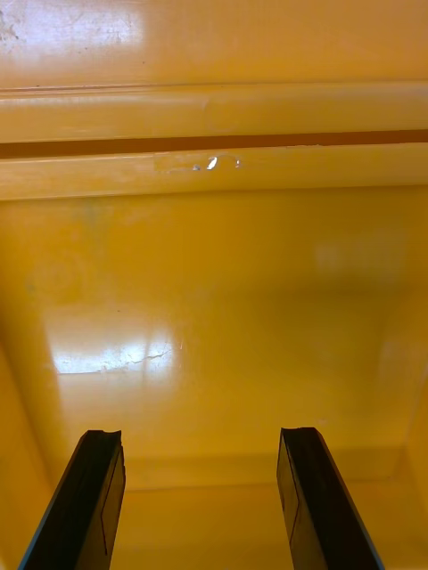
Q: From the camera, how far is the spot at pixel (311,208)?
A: The camera is 0.200m from the spot at pixel (311,208).
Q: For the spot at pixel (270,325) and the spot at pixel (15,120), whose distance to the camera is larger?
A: The spot at pixel (270,325), by depth.
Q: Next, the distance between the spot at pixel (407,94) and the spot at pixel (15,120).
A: It's about 0.189m.
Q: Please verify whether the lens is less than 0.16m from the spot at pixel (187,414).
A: no
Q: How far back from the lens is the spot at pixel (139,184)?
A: Roughly 0.130m.
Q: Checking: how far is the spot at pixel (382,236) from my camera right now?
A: It's about 0.208m away.
